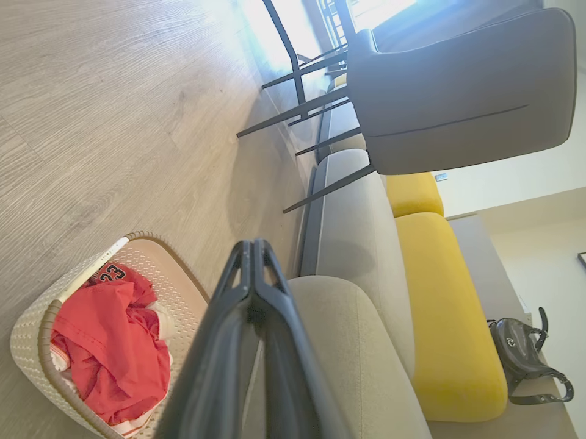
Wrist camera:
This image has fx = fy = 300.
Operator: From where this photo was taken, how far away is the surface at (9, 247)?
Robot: The distance from the camera to the surface at (9, 247) is 36.5 cm.
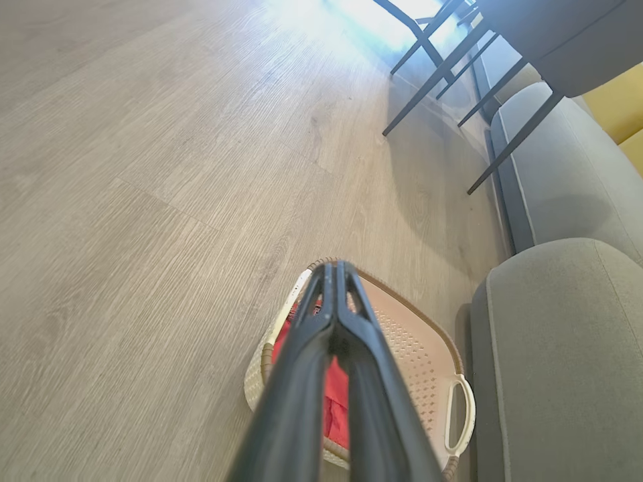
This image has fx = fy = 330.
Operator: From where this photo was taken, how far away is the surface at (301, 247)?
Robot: The distance from the camera to the surface at (301, 247) is 66.1 cm.
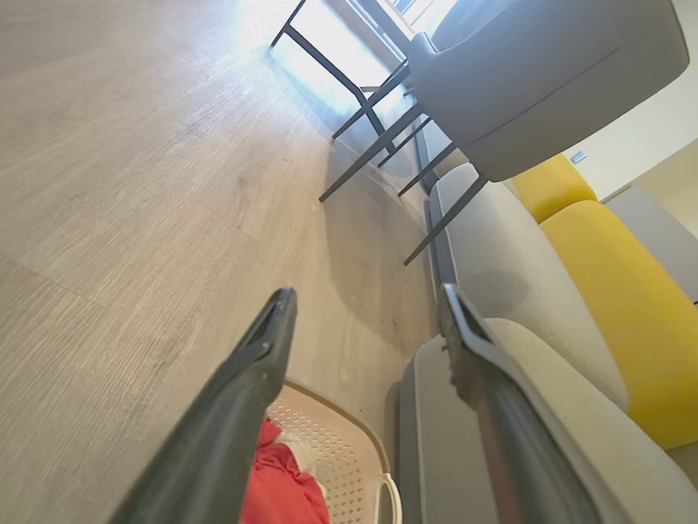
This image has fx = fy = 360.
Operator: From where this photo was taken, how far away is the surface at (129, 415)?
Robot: The distance from the camera to the surface at (129, 415) is 48.6 cm.
